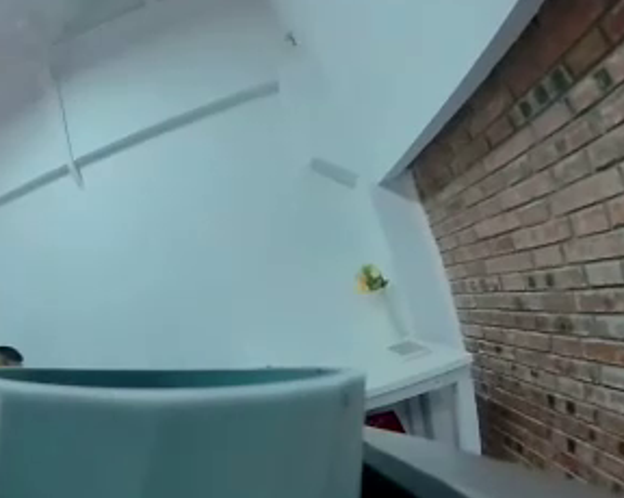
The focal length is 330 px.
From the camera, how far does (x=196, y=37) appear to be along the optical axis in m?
1.644

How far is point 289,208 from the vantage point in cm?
161.9

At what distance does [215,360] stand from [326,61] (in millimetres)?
1496

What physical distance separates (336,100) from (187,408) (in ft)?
5.474

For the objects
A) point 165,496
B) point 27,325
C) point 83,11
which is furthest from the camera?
point 83,11

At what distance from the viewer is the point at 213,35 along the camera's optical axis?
165.7 cm

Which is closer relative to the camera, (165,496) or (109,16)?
(165,496)

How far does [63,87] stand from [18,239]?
3.427 feet

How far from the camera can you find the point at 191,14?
65.52 inches

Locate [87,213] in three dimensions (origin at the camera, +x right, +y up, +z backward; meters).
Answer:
(-1.198, 0.207, -1.488)

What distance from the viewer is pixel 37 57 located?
151.0 centimetres

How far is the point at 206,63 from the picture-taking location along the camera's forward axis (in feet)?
5.337

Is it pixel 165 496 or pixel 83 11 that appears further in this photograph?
pixel 83 11

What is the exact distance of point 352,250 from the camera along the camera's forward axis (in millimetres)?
1630

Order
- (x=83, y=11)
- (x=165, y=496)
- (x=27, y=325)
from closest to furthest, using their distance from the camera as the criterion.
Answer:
1. (x=165, y=496)
2. (x=27, y=325)
3. (x=83, y=11)

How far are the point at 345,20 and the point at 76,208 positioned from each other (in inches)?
63.40

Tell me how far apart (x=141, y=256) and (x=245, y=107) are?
0.976 m

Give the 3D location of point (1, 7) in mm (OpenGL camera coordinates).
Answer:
(-1830, 1699, -1177)

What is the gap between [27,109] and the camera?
4.789 ft

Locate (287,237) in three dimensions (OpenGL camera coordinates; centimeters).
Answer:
(-11.5, 5.7, -160.1)

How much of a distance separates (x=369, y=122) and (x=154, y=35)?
1.394 m

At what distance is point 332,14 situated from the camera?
46.63 inches
